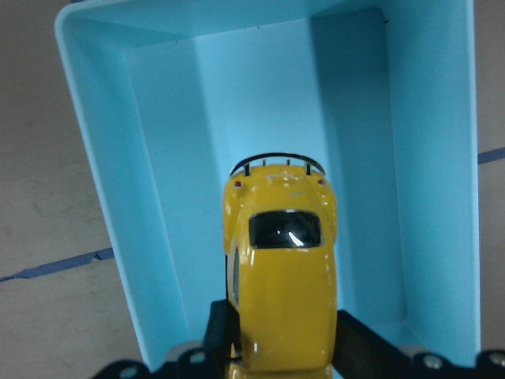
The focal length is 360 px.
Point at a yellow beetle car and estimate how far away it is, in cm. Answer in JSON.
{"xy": [279, 204], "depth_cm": 14.0}
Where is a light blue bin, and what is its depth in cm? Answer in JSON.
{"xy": [188, 87], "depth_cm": 30.8}
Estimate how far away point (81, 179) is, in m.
0.325
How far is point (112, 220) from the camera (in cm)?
23.2
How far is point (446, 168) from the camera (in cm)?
26.7
